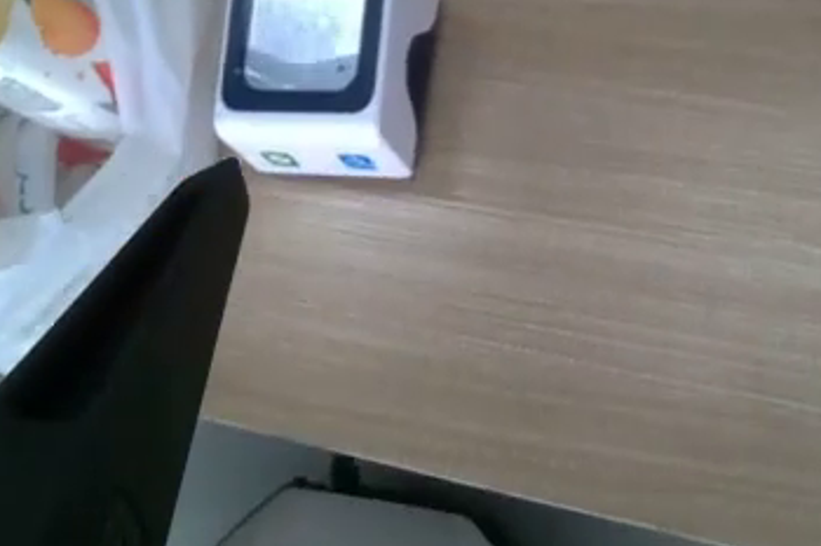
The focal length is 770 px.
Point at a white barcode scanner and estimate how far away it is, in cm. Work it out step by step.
Location: (331, 22)
Edges: (227, 41), (430, 64)
Apparent size = sqrt((430 - 227)^2 + (64 - 41)^2) = 204 px
Actual size: about 10.6 cm
Depth = focal length * actual size / apparent size = 770 * 10.6 / 204 = 40.0 cm
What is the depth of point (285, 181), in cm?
43.5
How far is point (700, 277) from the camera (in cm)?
37.0
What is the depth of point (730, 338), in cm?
35.9
